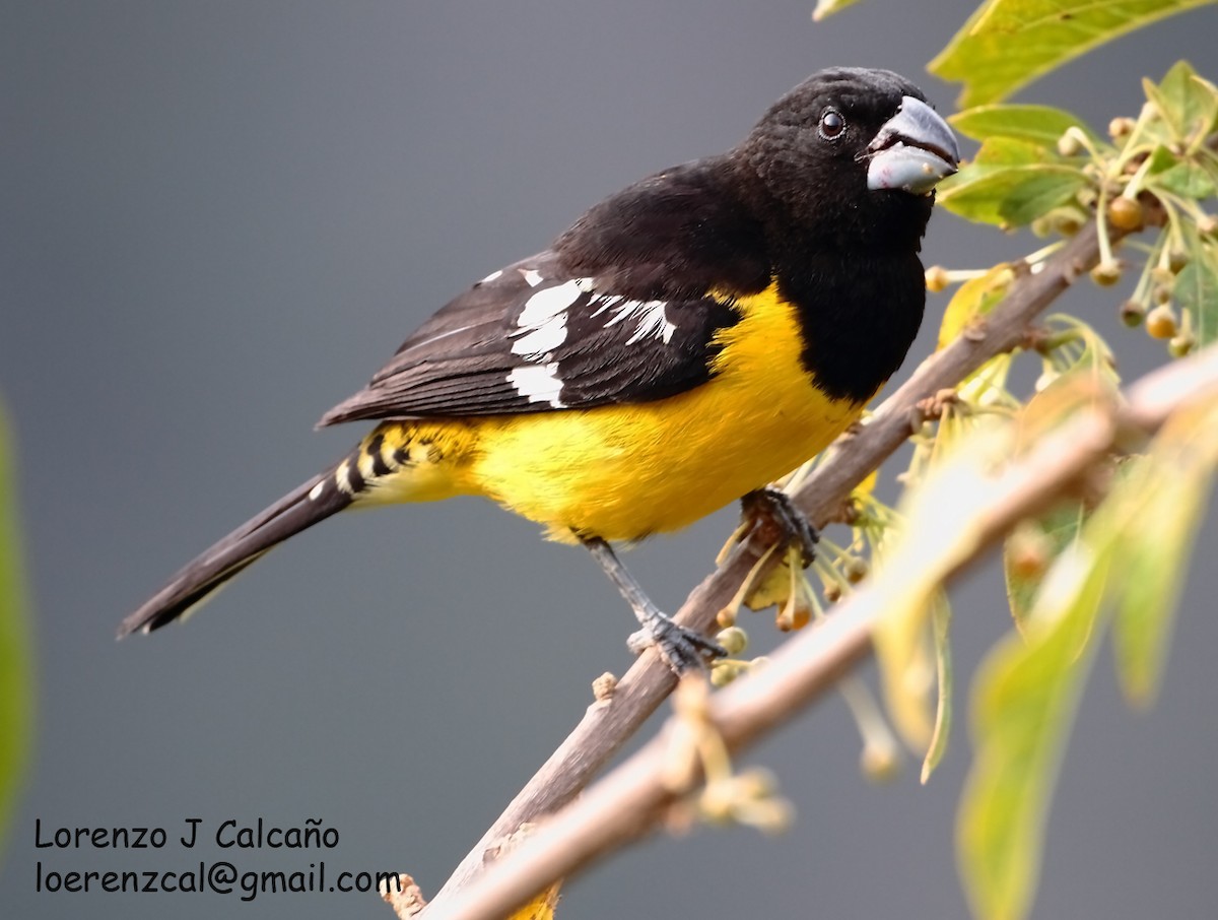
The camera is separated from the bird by four hundred fifty-nine millimetres.
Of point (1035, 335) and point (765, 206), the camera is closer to point (1035, 335).
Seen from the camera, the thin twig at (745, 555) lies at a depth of four hundred nineteen millimetres.
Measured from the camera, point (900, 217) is four hundred fifty-nine millimetres away.
